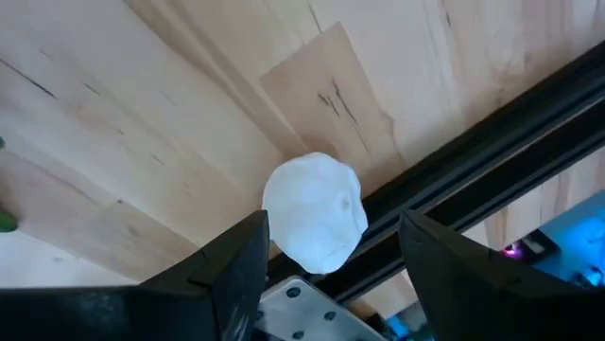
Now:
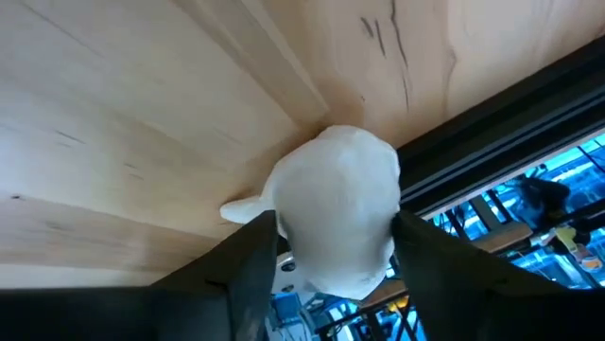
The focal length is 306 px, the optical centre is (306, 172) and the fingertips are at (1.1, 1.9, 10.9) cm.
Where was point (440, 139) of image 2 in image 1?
[402, 180]
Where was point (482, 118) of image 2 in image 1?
[431, 163]
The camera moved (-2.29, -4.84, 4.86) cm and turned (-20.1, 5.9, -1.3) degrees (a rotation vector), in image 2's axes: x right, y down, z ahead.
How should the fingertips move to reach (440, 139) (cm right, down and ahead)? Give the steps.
Same point in image 1: (402, 180)
Lens distortion: small
Without the rotation = (402, 180) rotated by (20.1, -5.9, 1.3) degrees = (373, 72)
Shift in x = 373 - 440 = -67 px
Pixels from centre = 373 - 306 = 67 px
Depth = (focal length × move right - pixels from centre × move ahead) / shift = (306 × (-2.29) - 67 × 4.86) / (-67) = (-700.74 - 325.62) / (-67) = -1026.36 / (-67) = 15.3 cm
Right of the camera = (x - centre x) × depth / focal length = (440 - 306) × 15.3 / 306 = 6.7 cm
Down from the camera = (y - centre y) × depth / focal length = (139 - 172) × 15.3 / 306 = -1.7 cm
From the fingertips = (right, down, depth) - fingertips = (6.7, -1.7, 15.3) - (1.1, 1.9, 10.9) = (5.6, -3.6, 4.4) cm
Between the fingers? no
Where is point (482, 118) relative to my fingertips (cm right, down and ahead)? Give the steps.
Same point in image 1: (431, 163)
Lens distortion: small
Without the rotation = (431, 163) rotated by (20.1, -5.9, 1.3) degrees = (404, 55)
Shift in x = 404 - 482 = -78 px
Pixels from centre = 404 - 306 = 98 px
Depth = (focal length × move right - pixels from centre × move ahead) / shift = (306 × (-2.29) - 98 × 4.86) / (-78) = (-700.74 - 476.28) / (-78) = -1177.02 / (-78) = 15.1 cm
Right of the camera = (x - centre x) × depth / focal length = (482 - 306) × 15.1 / 306 = 8.7 cm
Down from the camera = (y - centre y) × depth / focal length = (118 - 172) × 15.1 / 306 = -2.7 cm
From the fingertips = (right, down, depth) - fingertips = (8.7, -2.7, 15.1) - (1.1, 1.9, 10.9) = (7.6, -4.6, 4.2) cm
Between the fingers? no
